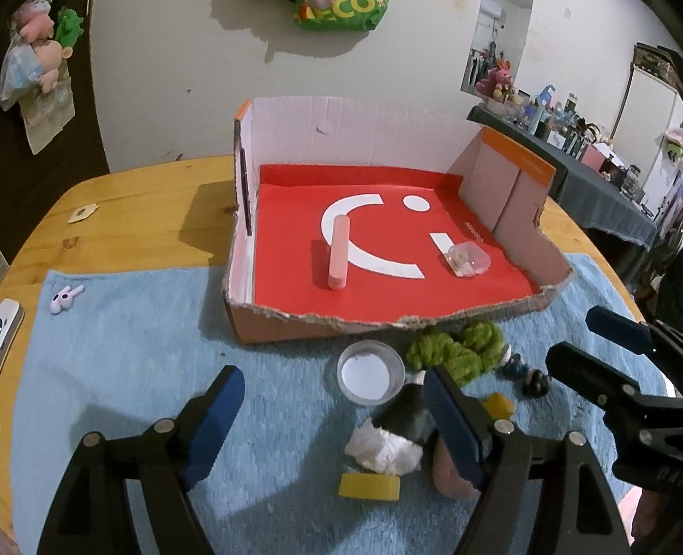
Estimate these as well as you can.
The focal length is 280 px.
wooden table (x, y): (139, 205)
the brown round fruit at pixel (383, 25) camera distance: no brown round fruit in this image
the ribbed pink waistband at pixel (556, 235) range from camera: not in view
